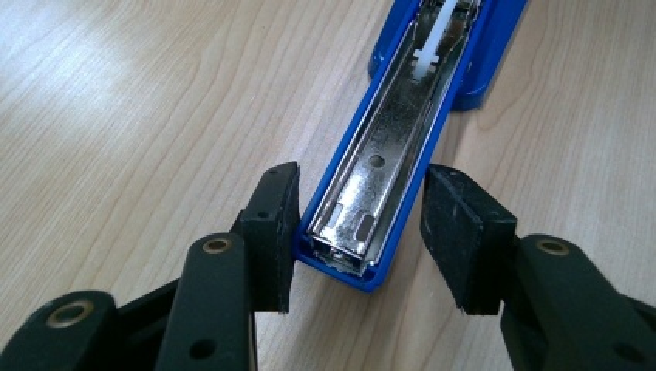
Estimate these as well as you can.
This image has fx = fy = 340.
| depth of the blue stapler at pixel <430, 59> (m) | 0.12 |
